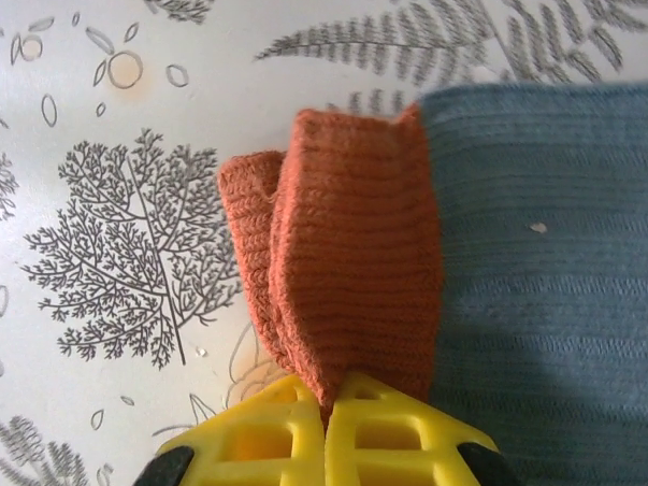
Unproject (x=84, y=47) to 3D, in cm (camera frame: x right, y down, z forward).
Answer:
(-6.1, -5.0, 10.5)

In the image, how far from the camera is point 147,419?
10.8 centimetres

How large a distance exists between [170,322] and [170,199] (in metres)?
0.03

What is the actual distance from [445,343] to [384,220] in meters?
0.03

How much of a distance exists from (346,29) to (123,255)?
79 mm

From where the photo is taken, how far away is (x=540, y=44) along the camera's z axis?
99 mm

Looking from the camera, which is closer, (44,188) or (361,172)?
(361,172)

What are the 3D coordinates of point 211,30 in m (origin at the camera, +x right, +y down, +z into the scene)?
(-0.028, -0.053, 0.103)

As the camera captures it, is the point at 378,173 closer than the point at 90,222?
Yes

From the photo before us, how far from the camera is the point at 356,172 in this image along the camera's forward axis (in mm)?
83

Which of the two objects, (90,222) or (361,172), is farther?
(90,222)

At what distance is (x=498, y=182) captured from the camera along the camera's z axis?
9.3 centimetres

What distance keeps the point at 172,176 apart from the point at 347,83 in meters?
0.05

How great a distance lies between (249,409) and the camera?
7.5 cm

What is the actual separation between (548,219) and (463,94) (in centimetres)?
3.5

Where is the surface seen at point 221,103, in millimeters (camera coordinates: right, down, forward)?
(-25, -35, 103)

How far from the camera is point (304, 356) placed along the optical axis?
0.264ft

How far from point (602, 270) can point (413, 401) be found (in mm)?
53

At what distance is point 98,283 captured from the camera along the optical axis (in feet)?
0.35

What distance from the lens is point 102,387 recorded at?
10.8 centimetres

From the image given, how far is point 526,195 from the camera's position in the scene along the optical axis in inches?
3.67
